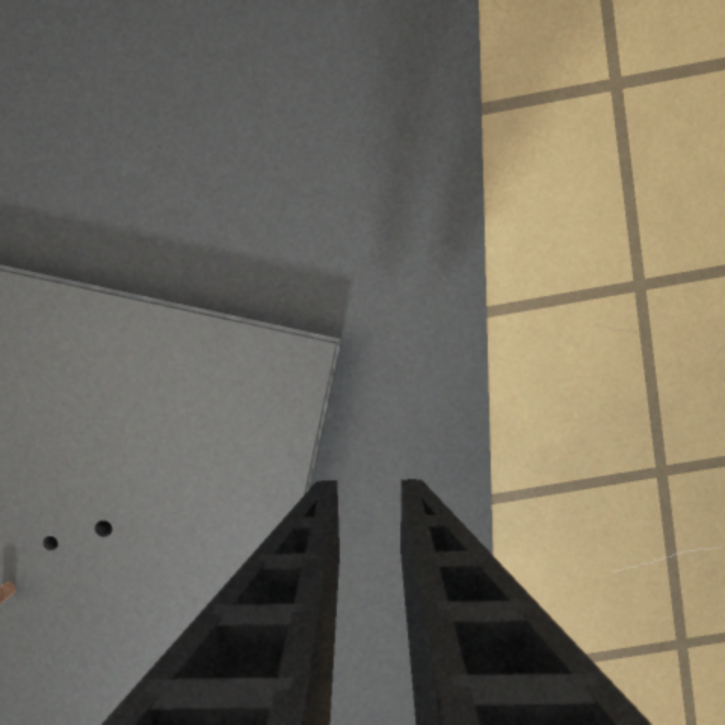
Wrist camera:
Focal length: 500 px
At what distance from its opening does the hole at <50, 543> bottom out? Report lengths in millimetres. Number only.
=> 5
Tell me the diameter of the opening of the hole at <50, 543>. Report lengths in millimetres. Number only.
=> 5
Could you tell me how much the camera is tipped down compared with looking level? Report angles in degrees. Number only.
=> 84
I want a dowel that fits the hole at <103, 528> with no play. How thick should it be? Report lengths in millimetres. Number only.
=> 5
